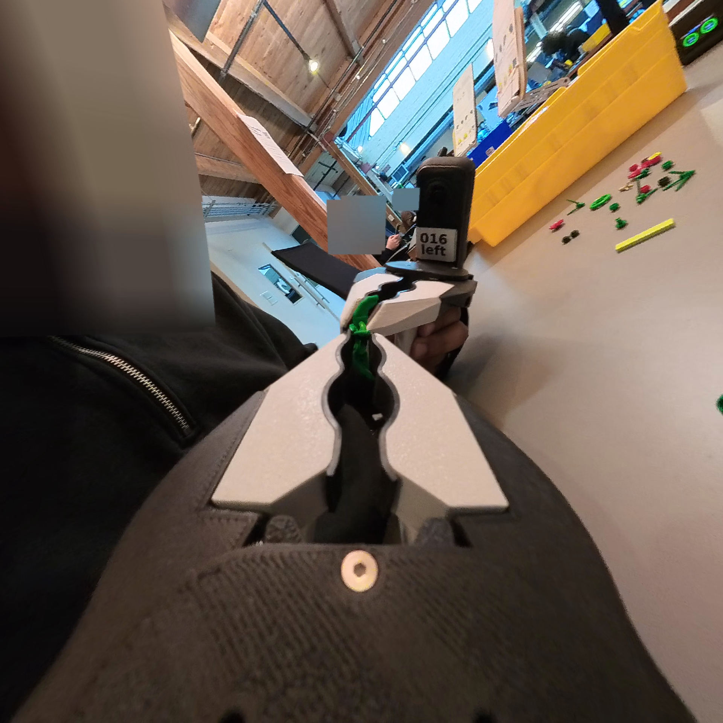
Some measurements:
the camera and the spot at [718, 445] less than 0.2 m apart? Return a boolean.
True

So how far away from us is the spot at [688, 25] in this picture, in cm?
42.1 cm

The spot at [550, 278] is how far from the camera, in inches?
11.0 in

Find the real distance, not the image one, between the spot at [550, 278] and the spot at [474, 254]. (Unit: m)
0.299 m

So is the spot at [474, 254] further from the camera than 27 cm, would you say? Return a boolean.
True

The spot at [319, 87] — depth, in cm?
493.9 cm

